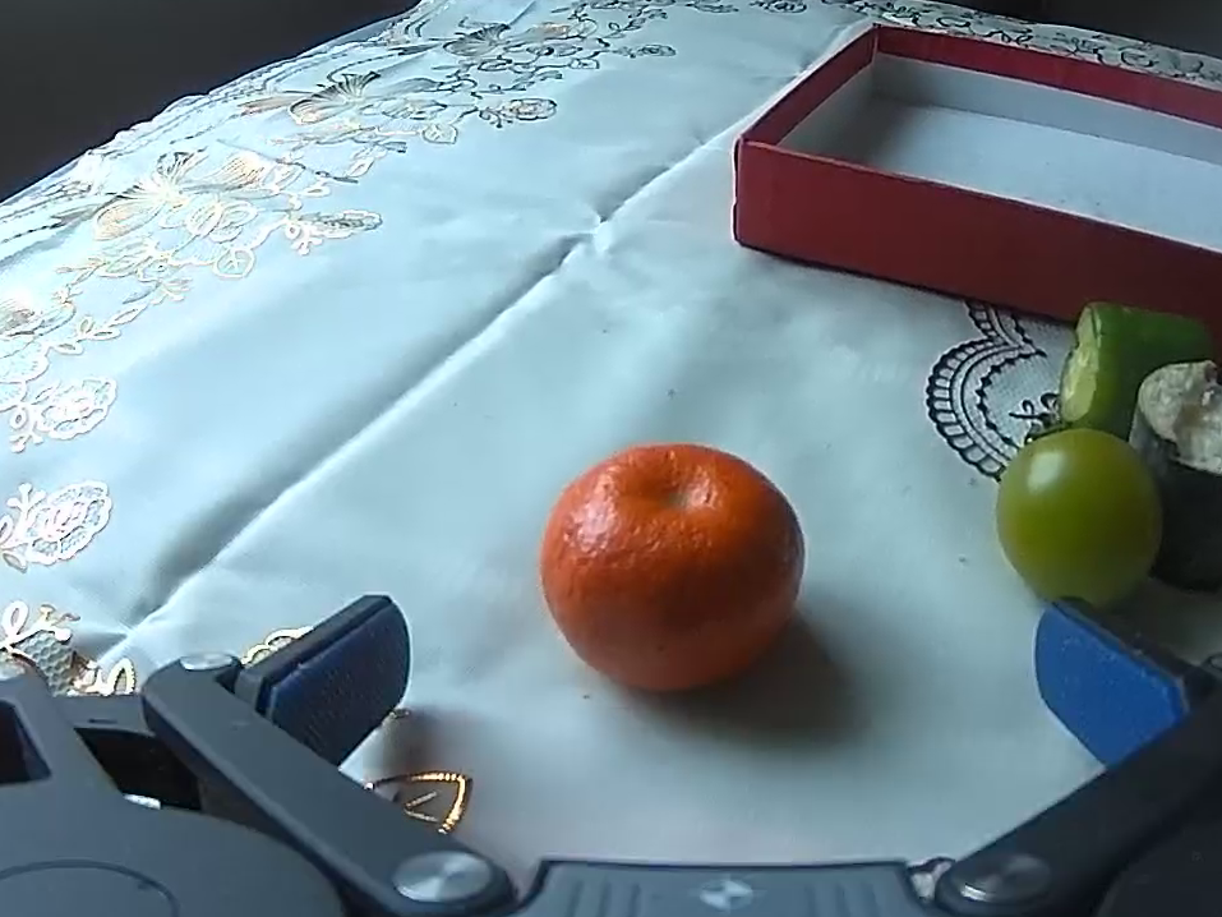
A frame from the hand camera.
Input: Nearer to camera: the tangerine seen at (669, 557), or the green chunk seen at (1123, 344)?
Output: the tangerine
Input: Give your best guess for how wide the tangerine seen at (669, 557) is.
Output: 4.4 cm
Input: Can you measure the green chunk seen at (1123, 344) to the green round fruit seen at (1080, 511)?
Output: 6.2 cm
